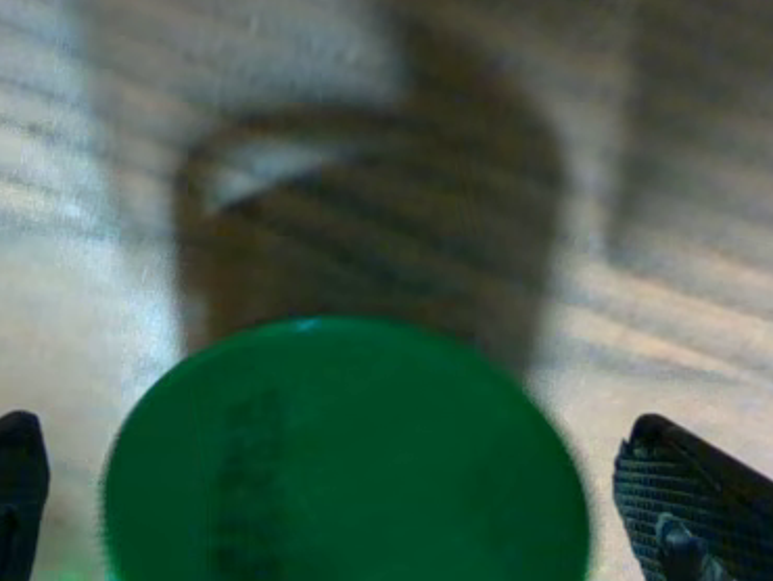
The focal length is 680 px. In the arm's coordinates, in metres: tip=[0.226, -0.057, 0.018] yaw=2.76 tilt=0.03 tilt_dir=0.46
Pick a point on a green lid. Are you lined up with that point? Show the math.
Green lid: at (337, 458)
Spot straight below the gripper: (321, 437)
Error right in the image ~ 0.002 m
Error up in the image ~ -0.002 m
Image right, in the arm's axes = (cos(yaw), sin(yaw)) = (cos(2.76), sin(2.76)) = (-0.928, 0.372)
Image up, in the arm's axes = (-sin(yaw), cos(yaw)) = (-0.372, -0.928)
Move = error right * image right + error up * image up = 0.002 * (-0.928, 0.372) + (-0.002) * (-0.372, -0.928) = (-0.001, 0.003) m
New position = tip + move = (0.226, -0.057) + (-0.001, 0.003) = (0.225, -0.054) m
Distance to move = sqrt((-0.001)**2 + 0.003**2) = 0.003 m
Lined up (within 0.02 m)? 0.003 < 0.02, so yes
